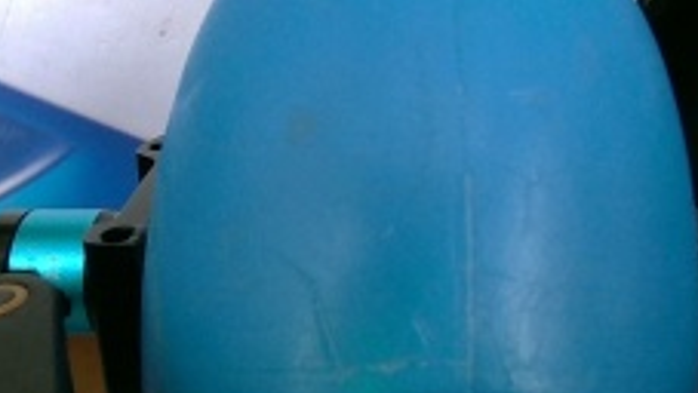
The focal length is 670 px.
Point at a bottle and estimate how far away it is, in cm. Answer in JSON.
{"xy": [416, 185], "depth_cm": 6.5}
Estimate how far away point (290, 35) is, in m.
0.074
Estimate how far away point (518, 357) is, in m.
0.060
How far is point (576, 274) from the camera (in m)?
0.064
